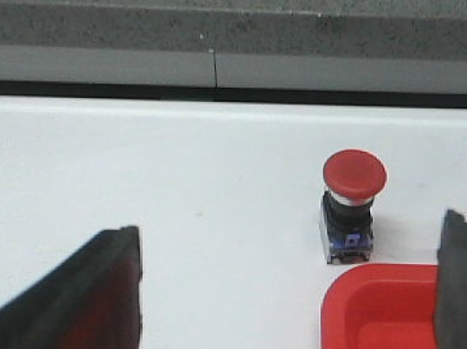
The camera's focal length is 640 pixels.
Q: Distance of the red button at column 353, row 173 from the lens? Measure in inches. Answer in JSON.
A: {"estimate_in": 15.1}
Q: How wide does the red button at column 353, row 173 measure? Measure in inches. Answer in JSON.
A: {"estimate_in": 1.4}
